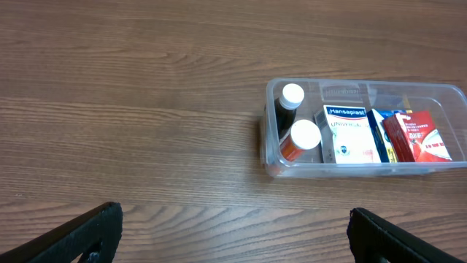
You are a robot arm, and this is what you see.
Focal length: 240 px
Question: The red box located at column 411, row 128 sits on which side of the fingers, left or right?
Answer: Right

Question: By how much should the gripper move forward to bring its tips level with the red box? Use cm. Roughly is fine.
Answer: 26 cm

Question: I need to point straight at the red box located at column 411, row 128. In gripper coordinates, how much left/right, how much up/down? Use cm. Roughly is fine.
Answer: 28 cm to the right / 8 cm down

